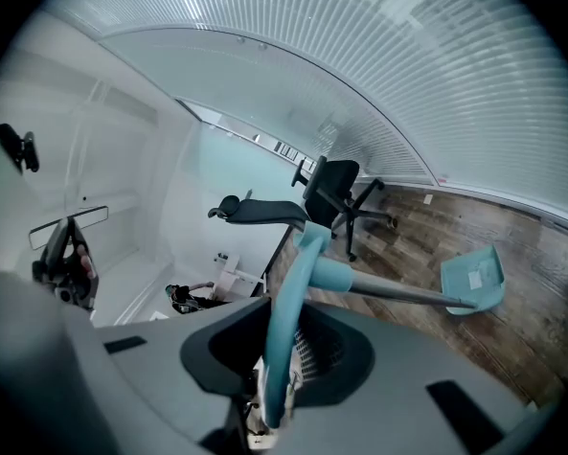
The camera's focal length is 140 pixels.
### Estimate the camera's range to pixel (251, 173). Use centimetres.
233.6

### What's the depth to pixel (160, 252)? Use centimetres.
256.5

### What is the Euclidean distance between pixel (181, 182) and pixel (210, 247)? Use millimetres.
1336

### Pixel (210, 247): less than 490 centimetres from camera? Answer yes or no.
Yes

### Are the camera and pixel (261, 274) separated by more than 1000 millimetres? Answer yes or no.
Yes

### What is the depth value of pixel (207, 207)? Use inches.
95.3

